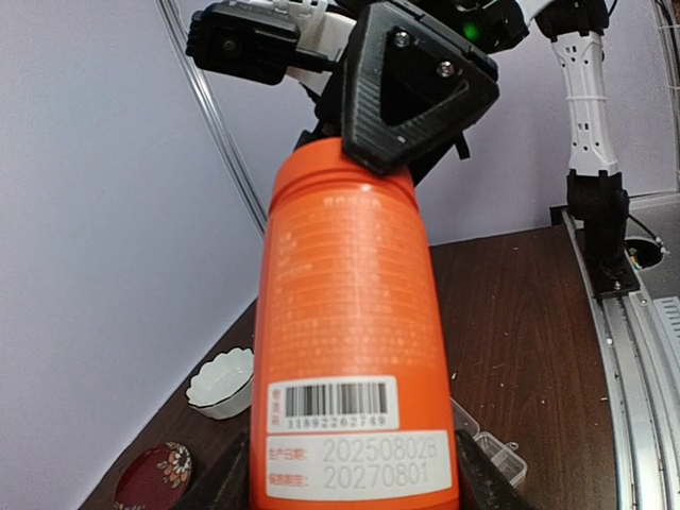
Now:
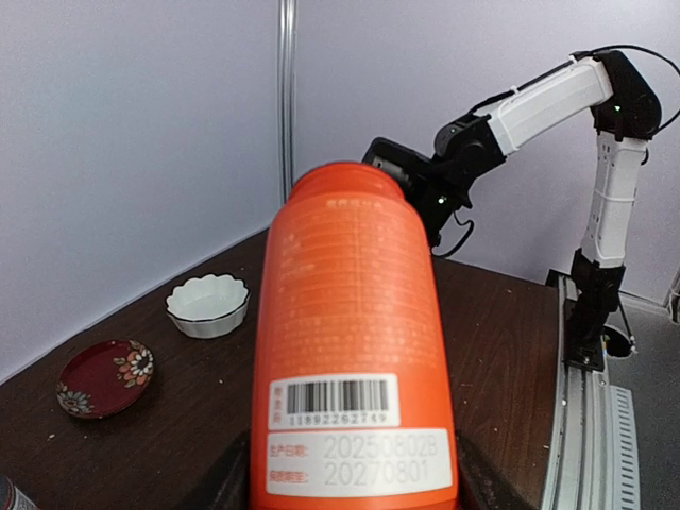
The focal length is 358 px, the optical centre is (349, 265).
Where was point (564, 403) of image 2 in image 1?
[610, 341]
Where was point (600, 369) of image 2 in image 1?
[636, 287]
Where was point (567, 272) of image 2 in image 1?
[566, 203]
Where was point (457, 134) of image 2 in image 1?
moved
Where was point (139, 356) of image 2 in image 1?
[178, 454]
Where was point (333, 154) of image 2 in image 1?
hidden
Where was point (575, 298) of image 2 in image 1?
[582, 226]
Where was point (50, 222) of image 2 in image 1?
[58, 362]
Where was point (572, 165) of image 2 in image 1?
[521, 96]
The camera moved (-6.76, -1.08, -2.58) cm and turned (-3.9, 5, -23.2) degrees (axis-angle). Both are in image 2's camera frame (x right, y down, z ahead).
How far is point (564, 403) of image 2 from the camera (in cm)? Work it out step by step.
Match in image 1: (610, 341)
Lens distortion: too large to triangulate
Depth by eye: about 40.4 cm
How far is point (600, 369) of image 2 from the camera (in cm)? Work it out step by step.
Match in image 1: (636, 287)
Lens distortion: too large to triangulate
Depth by eye: about 44.1 cm
